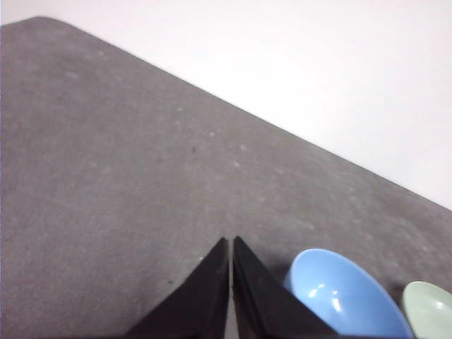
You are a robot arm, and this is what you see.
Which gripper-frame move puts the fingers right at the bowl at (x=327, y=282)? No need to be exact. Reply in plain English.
Approximately 10 centimetres to the right, 17 centimetres down and 18 centimetres forward.

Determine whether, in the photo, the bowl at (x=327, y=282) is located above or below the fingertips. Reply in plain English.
In the photo, the bowl at (x=327, y=282) is below the fingertips.

